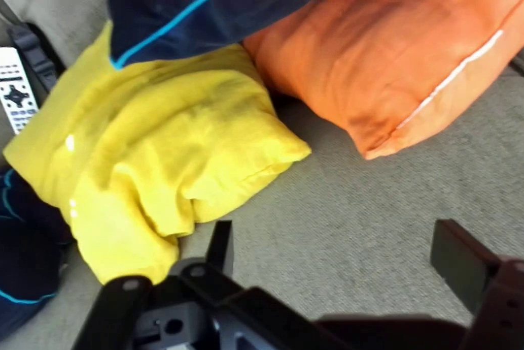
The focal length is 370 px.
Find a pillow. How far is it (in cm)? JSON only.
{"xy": [155, 141], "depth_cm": 44.5}
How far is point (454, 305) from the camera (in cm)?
34.9
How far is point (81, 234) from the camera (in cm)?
50.5
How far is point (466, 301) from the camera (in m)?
0.14
